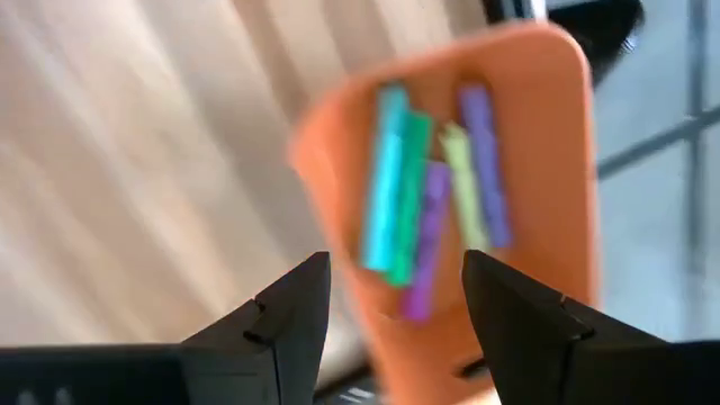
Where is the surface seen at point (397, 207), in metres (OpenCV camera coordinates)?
(0.020, 0.003, 0.235)

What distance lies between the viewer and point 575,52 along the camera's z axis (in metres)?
0.17

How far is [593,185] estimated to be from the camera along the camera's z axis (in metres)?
0.20

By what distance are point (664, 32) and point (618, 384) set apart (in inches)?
69.98

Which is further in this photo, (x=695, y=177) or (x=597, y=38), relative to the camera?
(x=695, y=177)

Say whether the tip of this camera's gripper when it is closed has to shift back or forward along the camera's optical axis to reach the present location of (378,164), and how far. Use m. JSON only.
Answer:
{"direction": "forward", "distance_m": 0.117}

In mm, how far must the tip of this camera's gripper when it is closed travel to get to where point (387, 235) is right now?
128

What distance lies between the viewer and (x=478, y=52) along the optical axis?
0.598 feet

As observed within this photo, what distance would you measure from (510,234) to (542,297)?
21.4 cm

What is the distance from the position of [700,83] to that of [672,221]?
61.4 cm

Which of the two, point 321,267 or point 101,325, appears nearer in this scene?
point 321,267

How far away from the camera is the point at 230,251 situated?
0.24 metres

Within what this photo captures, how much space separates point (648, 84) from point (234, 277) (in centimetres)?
170.7

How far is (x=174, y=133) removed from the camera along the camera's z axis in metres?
0.21

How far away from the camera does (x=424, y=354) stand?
0.845 ft

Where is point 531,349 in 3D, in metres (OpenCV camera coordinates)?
(0.032, 0.028, 0.070)

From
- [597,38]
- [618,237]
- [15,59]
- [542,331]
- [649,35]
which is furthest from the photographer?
[618,237]

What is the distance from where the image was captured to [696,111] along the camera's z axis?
1500mm

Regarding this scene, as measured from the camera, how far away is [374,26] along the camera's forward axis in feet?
0.71

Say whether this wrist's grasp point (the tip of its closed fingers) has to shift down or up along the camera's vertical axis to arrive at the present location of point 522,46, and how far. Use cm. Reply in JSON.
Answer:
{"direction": "up", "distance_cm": 9.3}

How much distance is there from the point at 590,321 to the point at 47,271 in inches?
10.71

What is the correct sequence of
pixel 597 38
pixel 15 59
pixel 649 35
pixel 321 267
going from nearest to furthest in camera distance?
pixel 321 267
pixel 15 59
pixel 597 38
pixel 649 35

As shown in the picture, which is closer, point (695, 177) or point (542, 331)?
point (542, 331)

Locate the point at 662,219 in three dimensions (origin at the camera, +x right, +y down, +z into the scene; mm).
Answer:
(1357, 81, 1659)

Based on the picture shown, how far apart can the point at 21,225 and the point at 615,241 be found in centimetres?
193.5

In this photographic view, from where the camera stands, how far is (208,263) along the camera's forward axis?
0.777 ft

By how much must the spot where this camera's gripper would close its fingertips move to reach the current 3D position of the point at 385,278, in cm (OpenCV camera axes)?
(0.3, 3.6, 15.2)
